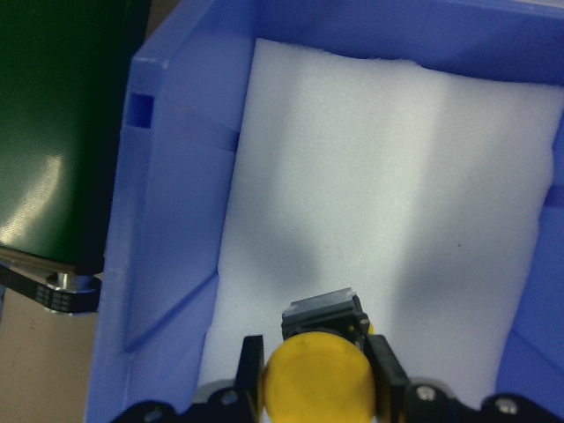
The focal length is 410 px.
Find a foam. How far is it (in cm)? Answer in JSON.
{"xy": [392, 180], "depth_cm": 21.9}
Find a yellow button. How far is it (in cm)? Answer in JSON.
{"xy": [318, 374], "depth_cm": 13.8}
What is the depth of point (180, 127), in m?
0.147
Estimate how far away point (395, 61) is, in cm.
21.9
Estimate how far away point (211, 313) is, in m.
0.225
